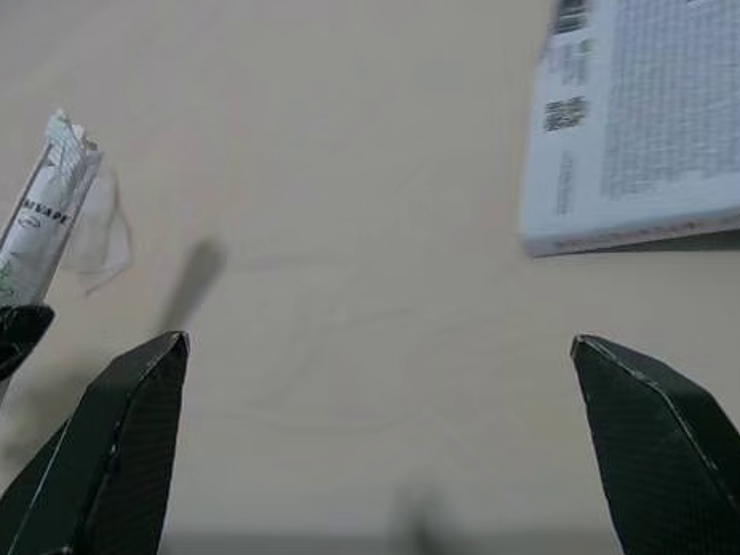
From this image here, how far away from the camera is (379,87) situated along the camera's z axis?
34.4 cm

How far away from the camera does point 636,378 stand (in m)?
0.093

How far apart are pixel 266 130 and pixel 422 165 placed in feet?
0.385

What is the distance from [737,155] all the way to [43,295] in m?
0.239

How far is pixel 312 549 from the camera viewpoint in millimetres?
208

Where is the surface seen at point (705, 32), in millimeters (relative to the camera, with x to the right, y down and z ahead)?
(109, -80, 218)

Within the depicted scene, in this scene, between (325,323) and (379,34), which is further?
(379,34)

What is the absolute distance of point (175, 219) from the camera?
348 millimetres

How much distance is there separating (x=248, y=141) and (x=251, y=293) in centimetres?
11.7

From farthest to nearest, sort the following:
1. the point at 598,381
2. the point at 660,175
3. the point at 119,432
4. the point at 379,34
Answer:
the point at 379,34 → the point at 660,175 → the point at 598,381 → the point at 119,432

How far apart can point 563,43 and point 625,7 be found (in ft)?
0.081

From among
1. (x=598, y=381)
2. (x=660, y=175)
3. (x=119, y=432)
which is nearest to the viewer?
(x=119, y=432)

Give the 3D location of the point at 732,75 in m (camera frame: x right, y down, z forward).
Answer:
(0.109, -0.061, 0.204)

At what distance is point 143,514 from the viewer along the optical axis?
0.079 metres

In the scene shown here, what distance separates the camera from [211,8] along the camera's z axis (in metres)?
0.535

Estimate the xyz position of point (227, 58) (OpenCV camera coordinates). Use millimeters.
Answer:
(-101, -155, 454)

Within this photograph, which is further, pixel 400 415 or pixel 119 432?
pixel 400 415

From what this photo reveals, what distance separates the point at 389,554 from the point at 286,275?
0.417 feet

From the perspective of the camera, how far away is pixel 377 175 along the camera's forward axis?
0.299 meters

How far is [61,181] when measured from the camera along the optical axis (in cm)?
24.3

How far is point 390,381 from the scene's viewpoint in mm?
228

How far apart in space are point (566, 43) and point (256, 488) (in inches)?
8.07

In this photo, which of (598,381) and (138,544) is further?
(598,381)
